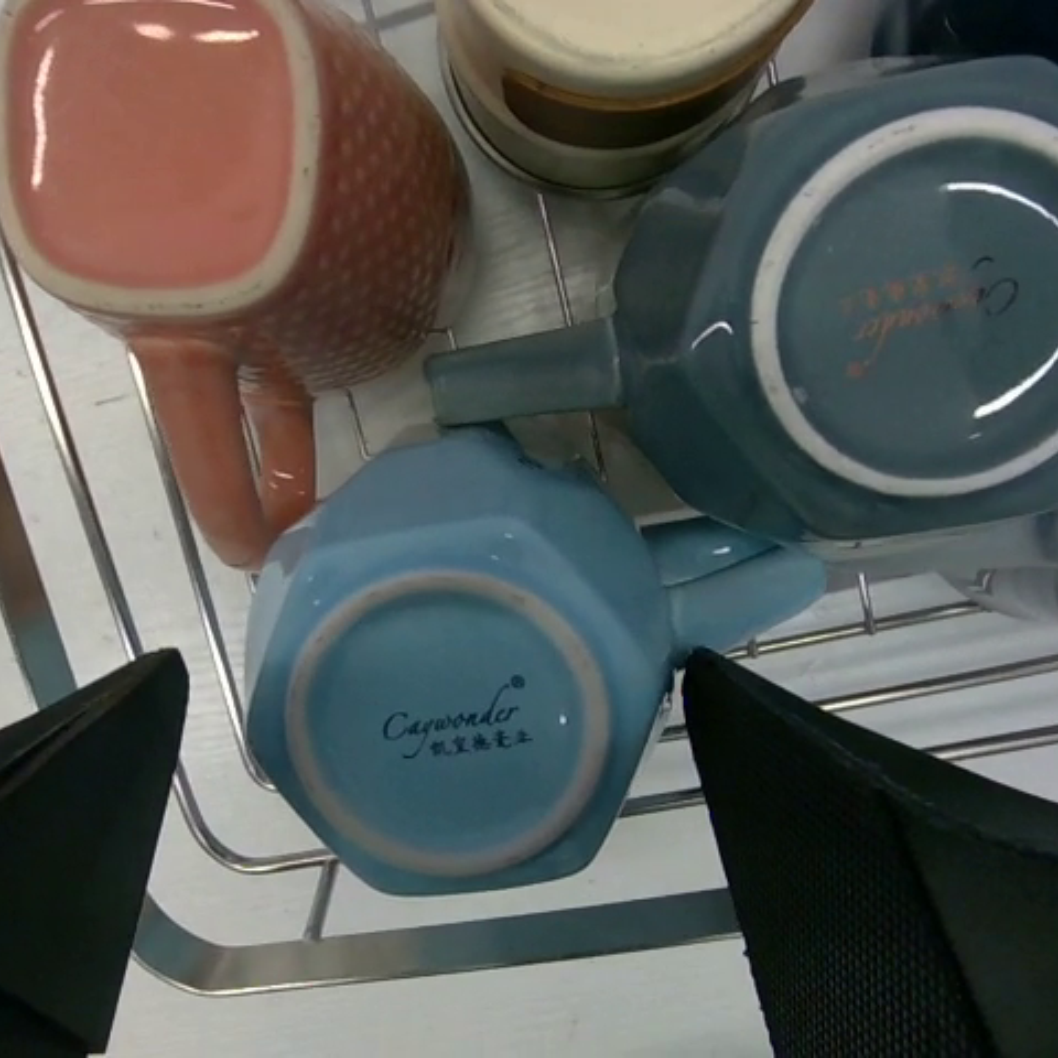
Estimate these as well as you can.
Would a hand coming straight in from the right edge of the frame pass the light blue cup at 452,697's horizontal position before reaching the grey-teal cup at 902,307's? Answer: No.
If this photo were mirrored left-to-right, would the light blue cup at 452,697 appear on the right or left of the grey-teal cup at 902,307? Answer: Right.
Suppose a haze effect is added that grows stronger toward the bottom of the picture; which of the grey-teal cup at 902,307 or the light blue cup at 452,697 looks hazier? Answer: The light blue cup.
